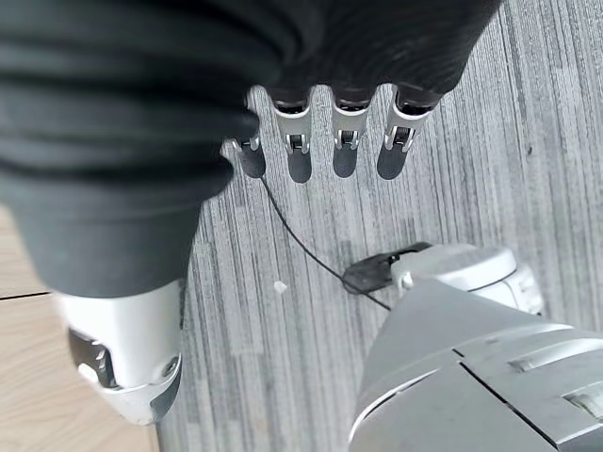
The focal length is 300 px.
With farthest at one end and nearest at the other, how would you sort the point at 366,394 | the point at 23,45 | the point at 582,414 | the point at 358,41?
the point at 366,394 → the point at 582,414 → the point at 358,41 → the point at 23,45

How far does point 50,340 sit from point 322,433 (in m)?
0.532

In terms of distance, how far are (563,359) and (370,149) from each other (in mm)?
505

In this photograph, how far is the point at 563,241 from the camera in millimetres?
536

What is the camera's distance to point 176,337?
0.080 metres

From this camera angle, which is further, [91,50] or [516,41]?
[516,41]

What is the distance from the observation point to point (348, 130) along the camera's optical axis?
15.3cm

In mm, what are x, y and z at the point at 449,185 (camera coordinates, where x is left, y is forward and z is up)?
(-310, 563, 106)

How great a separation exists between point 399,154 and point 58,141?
14.9 centimetres

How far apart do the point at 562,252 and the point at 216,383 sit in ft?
2.399

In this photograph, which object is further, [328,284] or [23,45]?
[328,284]

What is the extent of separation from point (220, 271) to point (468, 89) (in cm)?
60.2

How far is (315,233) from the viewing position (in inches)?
23.97

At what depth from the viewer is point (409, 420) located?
0.450 ft

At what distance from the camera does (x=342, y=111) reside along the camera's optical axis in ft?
0.442

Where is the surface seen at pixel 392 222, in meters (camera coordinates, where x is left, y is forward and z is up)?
(-0.208, 0.582, 0.035)

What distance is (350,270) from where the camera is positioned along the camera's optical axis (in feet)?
1.962

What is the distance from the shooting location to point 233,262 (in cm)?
64.2

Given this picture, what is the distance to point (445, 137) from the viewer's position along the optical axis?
56.2 centimetres

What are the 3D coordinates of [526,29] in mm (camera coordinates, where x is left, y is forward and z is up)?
(-438, 532, 385)

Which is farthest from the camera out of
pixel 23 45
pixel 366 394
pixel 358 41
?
pixel 366 394

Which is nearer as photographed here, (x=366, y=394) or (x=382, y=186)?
(x=366, y=394)

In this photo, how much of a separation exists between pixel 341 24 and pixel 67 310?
8.2 cm
